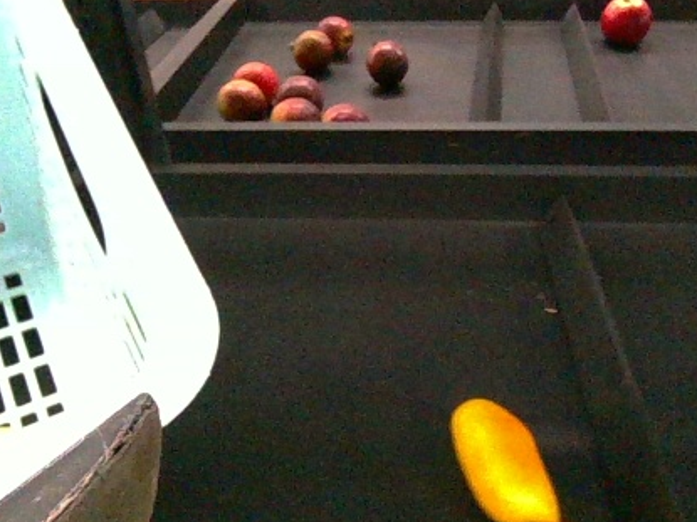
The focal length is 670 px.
- Which sits closer to the camera, the surface at <9, 423> or the bin divider at <605, 368>, in this frame?
- the surface at <9, 423>
- Out of the surface at <36, 517> and the surface at <83, 108>, which one is the farther away?
- the surface at <83, 108>
- What's the distance to the surface at <393, 489> from the camera position? Give it in cm. Round it. Say it as you would aloud.
- fifty-five centimetres
